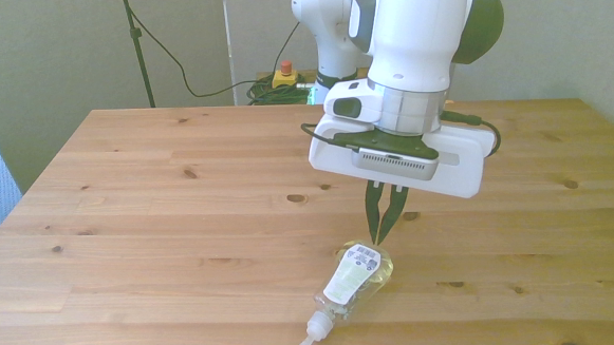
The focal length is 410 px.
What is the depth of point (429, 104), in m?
0.423
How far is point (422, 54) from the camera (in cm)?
40.0
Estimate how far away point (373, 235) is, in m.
0.534
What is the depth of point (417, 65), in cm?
40.7
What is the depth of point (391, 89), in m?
0.428
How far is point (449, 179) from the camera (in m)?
0.466
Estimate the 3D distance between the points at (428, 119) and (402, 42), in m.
0.088
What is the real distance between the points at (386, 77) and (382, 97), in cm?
2.1
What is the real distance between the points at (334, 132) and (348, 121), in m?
0.026
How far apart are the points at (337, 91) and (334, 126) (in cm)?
4.3
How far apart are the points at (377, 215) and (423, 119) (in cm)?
15.1
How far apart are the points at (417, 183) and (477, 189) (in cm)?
6.2
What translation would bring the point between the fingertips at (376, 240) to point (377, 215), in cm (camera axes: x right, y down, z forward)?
-0.5, -3.7, -2.7
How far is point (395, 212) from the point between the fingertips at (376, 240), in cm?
5.9
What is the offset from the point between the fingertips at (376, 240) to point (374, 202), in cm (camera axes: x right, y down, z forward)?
-1.1, -5.6, -3.4
